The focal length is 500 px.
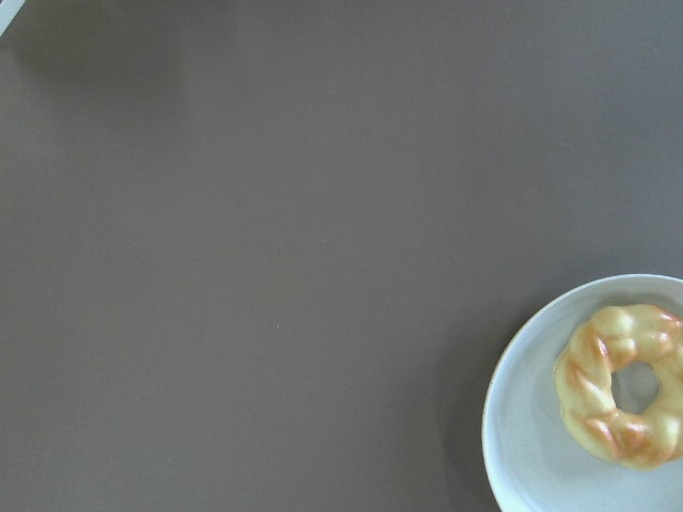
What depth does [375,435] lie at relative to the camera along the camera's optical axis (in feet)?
1.090

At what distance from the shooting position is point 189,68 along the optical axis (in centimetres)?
33.7

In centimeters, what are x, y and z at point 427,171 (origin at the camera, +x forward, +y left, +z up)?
(33.7, -5.8, 6.0)

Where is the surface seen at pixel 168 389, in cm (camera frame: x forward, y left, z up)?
(33.1, 11.6, -8.7)

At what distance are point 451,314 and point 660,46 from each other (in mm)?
236

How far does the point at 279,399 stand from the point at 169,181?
164mm

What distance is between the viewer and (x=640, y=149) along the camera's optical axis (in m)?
0.340

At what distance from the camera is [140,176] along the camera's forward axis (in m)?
0.335

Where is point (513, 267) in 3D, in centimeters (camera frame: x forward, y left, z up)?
(33.7, -11.6, -0.6)

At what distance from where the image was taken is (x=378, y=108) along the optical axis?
13.31 inches

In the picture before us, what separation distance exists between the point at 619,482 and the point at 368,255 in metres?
0.223

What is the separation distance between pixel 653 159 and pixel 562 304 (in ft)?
0.405

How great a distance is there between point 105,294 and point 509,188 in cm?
28.2

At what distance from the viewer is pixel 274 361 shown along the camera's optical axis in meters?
0.333

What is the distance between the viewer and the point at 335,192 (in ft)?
1.103

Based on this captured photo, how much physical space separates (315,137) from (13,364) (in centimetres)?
25.3

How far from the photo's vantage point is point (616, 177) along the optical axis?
0.339m

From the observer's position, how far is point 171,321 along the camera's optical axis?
33.2 cm
